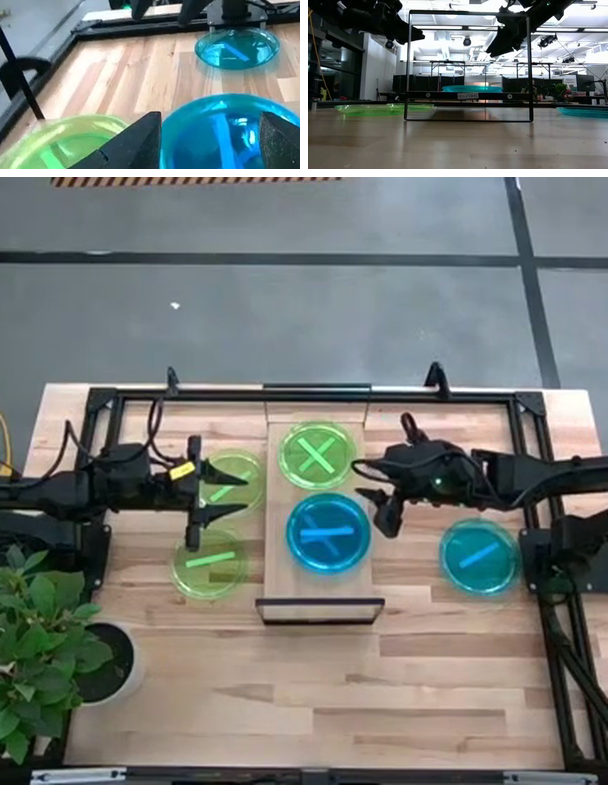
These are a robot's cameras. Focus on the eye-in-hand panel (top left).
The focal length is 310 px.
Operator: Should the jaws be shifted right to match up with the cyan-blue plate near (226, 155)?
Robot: Yes
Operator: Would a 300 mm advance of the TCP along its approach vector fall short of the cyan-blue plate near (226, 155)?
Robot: No
